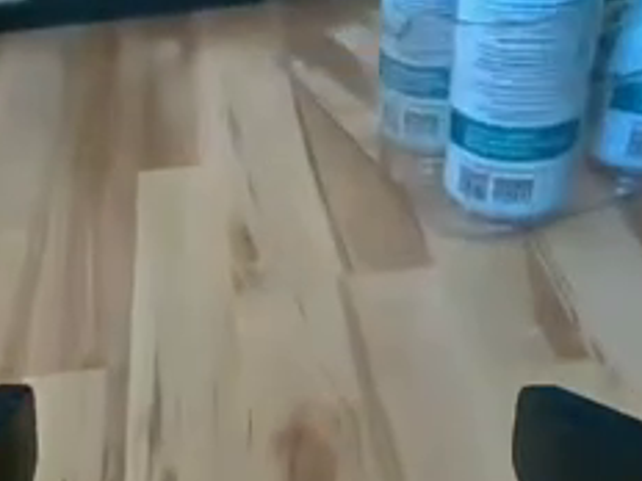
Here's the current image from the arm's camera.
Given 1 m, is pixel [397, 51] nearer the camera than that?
yep

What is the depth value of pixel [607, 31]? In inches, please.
approx. 15 in

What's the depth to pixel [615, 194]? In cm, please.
approx. 43 cm

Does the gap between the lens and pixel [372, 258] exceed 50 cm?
nope

